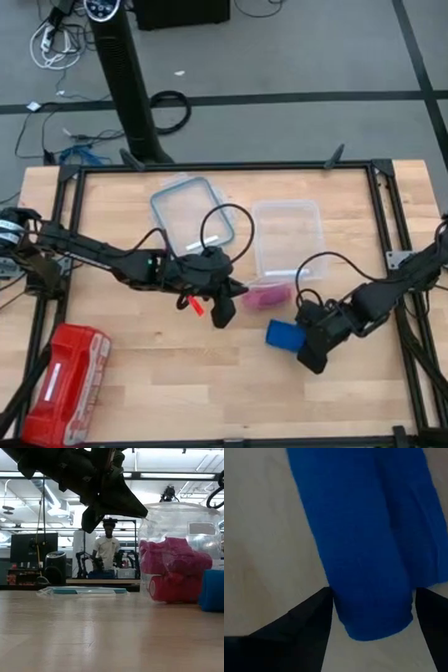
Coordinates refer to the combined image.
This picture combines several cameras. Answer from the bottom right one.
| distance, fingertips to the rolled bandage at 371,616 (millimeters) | 16 |
